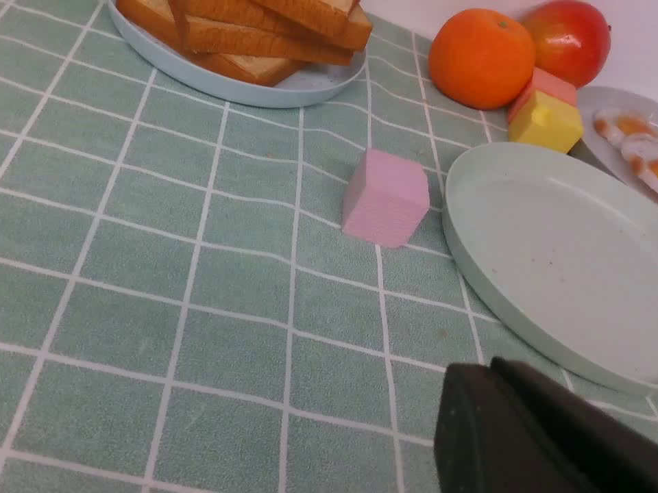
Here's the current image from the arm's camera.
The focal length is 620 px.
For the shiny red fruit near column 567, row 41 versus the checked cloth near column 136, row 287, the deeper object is the shiny red fruit.
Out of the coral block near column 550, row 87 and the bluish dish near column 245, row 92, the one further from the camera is the coral block.
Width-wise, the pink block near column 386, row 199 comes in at 4.4 centimetres.
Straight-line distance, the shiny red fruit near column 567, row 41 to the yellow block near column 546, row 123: 8.9 centimetres.
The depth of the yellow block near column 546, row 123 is 42.2 centimetres.
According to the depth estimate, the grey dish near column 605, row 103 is 51.7 centimetres from the camera.
